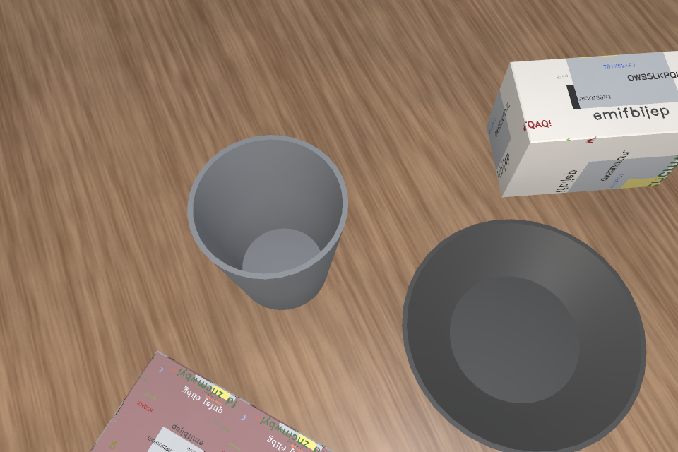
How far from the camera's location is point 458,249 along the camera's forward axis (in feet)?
1.33

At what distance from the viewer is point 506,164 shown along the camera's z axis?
425 millimetres

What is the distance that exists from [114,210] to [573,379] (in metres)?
0.33

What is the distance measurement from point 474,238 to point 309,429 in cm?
16.2

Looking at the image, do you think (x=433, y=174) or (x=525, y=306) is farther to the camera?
(x=433, y=174)

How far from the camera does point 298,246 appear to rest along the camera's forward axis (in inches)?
16.68

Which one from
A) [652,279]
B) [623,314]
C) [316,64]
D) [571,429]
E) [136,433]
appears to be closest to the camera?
[136,433]

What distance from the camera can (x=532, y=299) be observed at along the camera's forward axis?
0.41m

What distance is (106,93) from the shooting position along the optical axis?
0.48 m

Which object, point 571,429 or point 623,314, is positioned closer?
point 571,429

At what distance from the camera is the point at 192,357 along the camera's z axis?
1.299 feet

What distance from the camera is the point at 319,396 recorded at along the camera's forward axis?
386mm

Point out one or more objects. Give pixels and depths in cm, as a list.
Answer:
- box (585,123): 38.1 cm

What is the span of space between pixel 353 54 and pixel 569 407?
306mm

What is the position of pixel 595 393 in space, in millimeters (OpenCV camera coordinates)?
(156, 102, 373)

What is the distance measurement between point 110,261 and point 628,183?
368mm

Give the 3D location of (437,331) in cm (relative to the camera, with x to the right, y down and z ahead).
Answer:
(6.3, 6.8, 39.4)

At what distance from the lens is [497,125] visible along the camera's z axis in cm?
44.0
